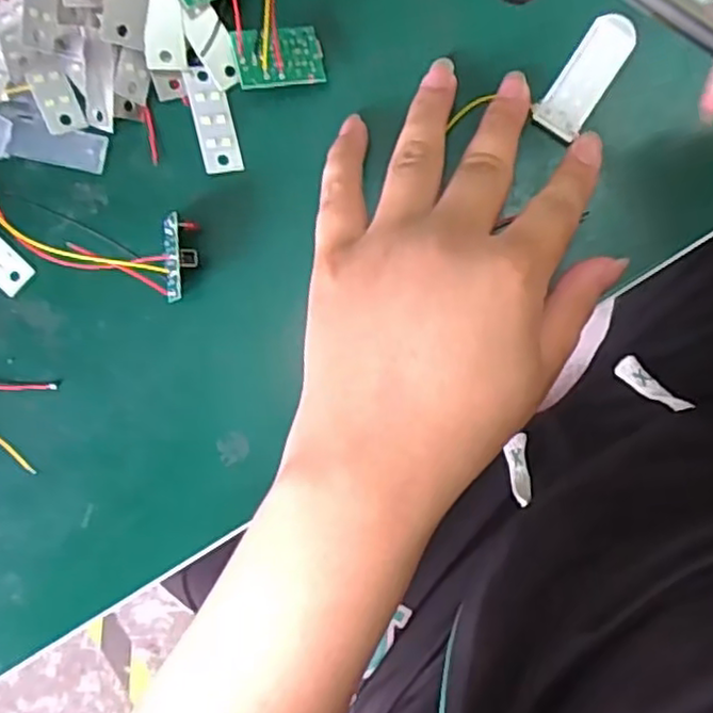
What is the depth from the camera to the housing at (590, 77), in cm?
31.1
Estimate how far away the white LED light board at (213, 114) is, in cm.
31.8
